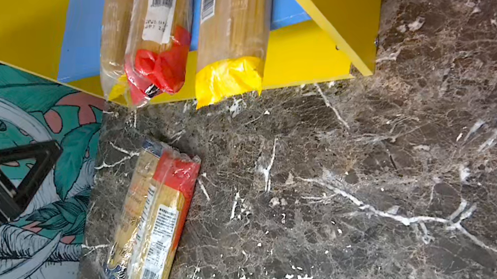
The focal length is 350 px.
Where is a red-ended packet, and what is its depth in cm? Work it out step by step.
Pixel: (177, 172)
Edge pixels: (137, 239), (175, 250)
Span in the image = √((175 − 137)² + (250 − 239)²) = 40 px
Real span ≈ 6.7 cm
Distance from the camera = focal length × real span ÷ span in the image = 350 × 6.7 ÷ 40 = 58.6 cm
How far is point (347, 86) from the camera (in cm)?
42.7
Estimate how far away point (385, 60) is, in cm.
40.3
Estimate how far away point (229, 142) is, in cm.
53.2
